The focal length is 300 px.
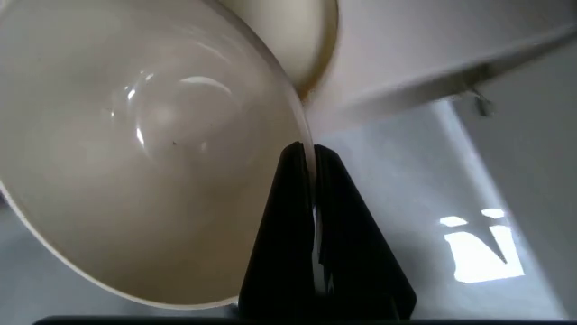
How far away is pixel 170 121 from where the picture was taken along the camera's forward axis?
175 mm

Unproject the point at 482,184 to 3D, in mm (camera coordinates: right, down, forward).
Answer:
(375, 45, 567)

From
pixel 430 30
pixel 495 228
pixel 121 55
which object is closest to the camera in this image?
pixel 121 55

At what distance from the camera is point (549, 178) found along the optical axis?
0.288 metres

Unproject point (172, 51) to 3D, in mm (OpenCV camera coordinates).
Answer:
(-61, -58, 156)

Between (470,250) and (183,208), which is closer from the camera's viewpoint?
(183,208)

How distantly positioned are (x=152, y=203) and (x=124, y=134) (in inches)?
1.77

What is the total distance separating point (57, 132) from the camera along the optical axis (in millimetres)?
160

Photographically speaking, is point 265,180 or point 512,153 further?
point 512,153

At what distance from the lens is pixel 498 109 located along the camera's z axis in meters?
0.319

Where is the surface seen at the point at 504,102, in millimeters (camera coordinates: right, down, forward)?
(220, -60, 300)

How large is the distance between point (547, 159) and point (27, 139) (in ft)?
1.301

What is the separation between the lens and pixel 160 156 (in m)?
0.182

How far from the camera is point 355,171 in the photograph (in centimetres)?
63.5

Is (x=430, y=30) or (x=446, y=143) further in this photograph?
(x=446, y=143)

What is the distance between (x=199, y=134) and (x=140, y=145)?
1.53 inches

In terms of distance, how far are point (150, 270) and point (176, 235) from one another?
0.075ft

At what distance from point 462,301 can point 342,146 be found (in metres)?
0.392

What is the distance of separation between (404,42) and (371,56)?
0.025 metres

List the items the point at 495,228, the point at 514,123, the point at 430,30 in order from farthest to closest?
the point at 495,228 → the point at 514,123 → the point at 430,30

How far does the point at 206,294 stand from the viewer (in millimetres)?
147

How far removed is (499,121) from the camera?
0.329m

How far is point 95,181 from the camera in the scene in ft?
0.558
